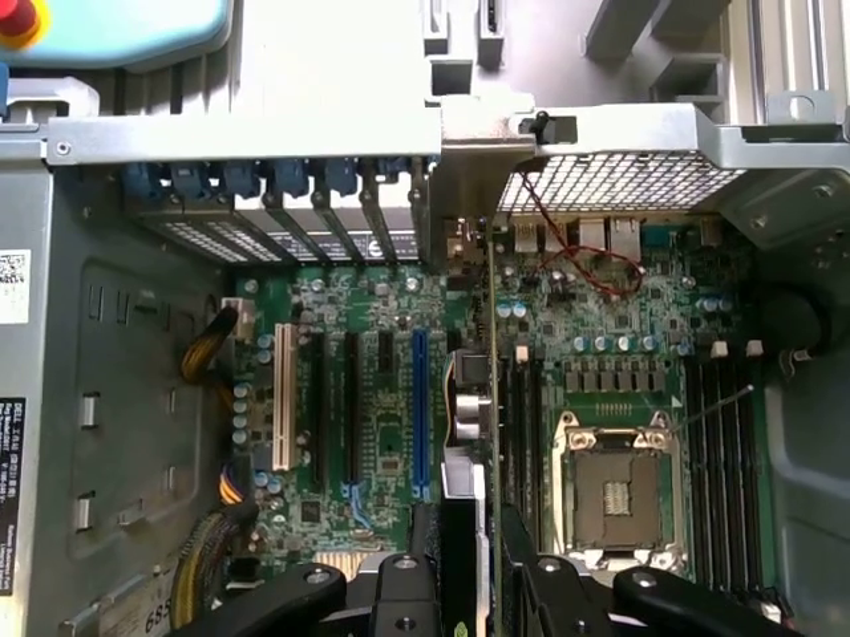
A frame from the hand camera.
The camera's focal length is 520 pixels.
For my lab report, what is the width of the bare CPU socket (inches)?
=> 2
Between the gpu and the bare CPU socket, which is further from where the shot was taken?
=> bare CPU socket
